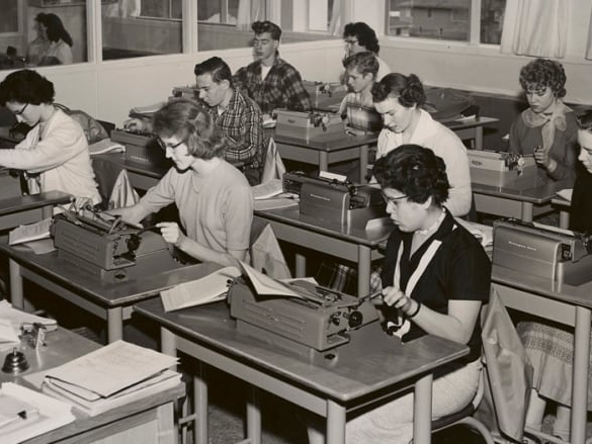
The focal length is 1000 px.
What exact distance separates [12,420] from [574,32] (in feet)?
21.8

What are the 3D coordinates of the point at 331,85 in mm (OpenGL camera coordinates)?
(277, 1069, -7824)

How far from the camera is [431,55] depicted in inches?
355

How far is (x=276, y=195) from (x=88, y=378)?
2.30 meters

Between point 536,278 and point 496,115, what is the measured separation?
5.03 m

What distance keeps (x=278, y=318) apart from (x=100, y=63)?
515cm

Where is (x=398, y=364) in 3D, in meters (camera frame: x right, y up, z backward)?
(0.28, -0.40, -2.78)

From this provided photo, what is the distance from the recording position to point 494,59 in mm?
8530

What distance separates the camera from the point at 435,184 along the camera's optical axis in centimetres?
316

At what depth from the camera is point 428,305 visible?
3.21 m

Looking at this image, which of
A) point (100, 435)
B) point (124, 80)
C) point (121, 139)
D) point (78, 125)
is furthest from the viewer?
point (124, 80)

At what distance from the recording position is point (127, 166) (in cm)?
565

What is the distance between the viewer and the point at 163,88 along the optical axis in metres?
8.09

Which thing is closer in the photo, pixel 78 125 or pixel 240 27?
pixel 78 125

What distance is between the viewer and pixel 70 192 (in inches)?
196

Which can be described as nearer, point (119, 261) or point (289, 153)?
point (119, 261)

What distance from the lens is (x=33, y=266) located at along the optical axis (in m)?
3.79

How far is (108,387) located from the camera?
104 inches

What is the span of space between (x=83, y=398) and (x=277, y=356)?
561 mm

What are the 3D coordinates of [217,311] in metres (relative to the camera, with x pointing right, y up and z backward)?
(-0.26, -0.29, -3.24)

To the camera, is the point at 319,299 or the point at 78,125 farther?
the point at 78,125

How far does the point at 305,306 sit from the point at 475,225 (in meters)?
1.45

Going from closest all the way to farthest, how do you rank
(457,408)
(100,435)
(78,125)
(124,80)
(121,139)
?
(100,435) < (457,408) < (78,125) < (121,139) < (124,80)
